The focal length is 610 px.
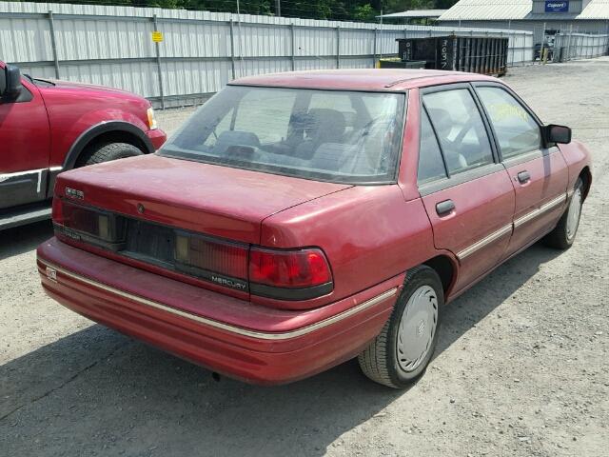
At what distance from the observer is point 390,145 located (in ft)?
10.3

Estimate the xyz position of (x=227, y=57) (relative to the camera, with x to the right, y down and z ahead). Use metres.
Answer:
(-2.34, -5.22, 18.80)

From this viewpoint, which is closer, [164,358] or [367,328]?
[367,328]

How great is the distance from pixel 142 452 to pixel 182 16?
16317 millimetres

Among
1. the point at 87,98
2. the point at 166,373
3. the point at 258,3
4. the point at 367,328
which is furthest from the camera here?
the point at 258,3

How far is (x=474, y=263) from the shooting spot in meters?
3.67

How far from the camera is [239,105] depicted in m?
3.79

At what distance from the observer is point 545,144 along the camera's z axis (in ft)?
15.3

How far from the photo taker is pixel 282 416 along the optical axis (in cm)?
308

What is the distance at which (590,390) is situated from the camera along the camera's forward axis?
330cm

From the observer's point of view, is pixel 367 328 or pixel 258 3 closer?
pixel 367 328

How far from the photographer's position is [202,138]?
12.0 feet

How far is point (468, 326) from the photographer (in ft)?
13.4

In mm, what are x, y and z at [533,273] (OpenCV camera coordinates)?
(1862, 368, 5004)

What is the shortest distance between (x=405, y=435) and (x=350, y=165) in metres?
1.33

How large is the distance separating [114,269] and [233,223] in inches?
31.5

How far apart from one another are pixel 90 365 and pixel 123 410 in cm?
56

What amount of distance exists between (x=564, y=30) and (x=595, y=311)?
162 feet

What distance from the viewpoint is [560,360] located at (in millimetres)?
3609

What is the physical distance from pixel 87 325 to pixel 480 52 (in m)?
25.0

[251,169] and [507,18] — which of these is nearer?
[251,169]

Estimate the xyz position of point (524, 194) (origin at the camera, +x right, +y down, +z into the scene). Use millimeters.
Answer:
(1475, -226, 4117)

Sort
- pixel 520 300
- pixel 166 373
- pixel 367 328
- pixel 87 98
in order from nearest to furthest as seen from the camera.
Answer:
pixel 367 328 → pixel 166 373 → pixel 520 300 → pixel 87 98
